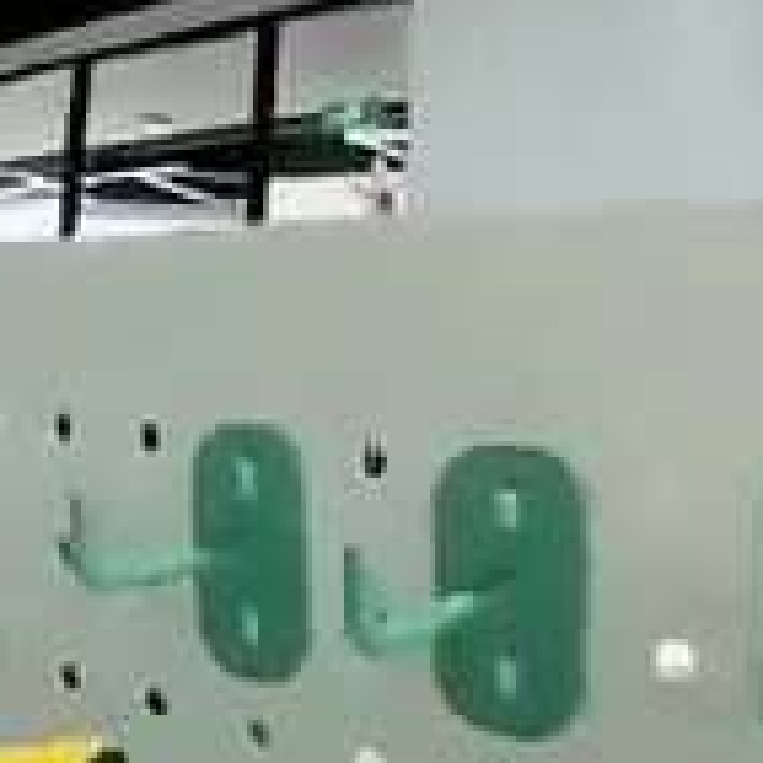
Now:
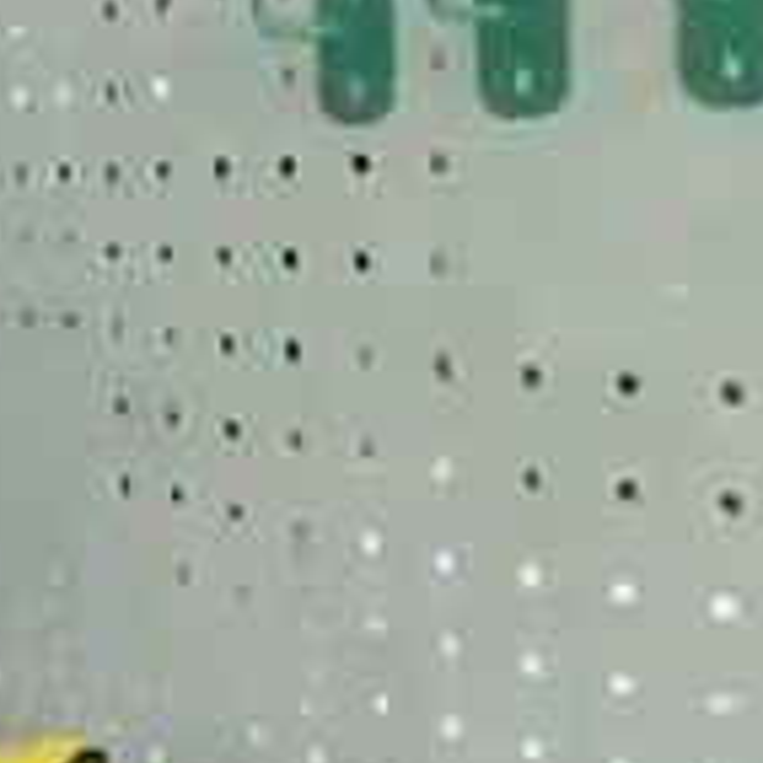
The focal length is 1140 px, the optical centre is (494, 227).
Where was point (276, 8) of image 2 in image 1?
[135, 476]
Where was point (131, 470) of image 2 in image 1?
out of view
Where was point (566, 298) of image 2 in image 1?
out of view
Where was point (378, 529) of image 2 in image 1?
out of view
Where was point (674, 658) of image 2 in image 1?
out of view
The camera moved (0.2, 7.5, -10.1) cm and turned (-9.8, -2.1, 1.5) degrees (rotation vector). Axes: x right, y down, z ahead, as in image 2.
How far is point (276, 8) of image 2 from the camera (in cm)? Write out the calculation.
Match in image 1: (135, 476)
Lens distortion: too large to triangulate
Depth by eye ≈ 31.2 cm
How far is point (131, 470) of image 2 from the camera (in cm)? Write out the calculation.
Match in image 1: out of view, so can't triangulate
Depth by eye ≈ 35.5 cm
